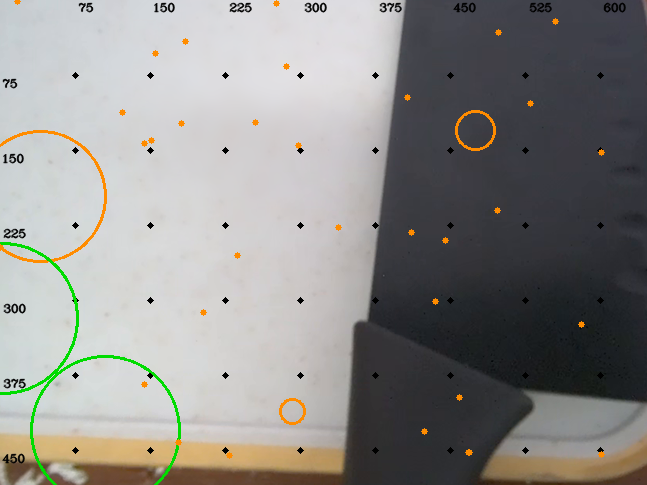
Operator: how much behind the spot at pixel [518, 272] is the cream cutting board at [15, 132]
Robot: 3.4 centimeters.
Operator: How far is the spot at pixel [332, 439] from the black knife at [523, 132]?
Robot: 8.0 centimeters.
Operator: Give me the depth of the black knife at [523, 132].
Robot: 12.5 centimeters.
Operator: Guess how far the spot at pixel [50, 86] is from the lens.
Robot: 15.1 centimeters.
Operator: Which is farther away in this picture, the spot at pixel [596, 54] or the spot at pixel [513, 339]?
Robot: The spot at pixel [596, 54].
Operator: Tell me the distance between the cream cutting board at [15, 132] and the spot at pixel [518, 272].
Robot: 12.9 centimeters.
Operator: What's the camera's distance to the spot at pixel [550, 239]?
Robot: 11.4 centimeters.
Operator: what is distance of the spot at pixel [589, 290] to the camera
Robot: 10.9 centimeters.
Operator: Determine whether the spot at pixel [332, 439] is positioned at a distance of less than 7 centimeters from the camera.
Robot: No.
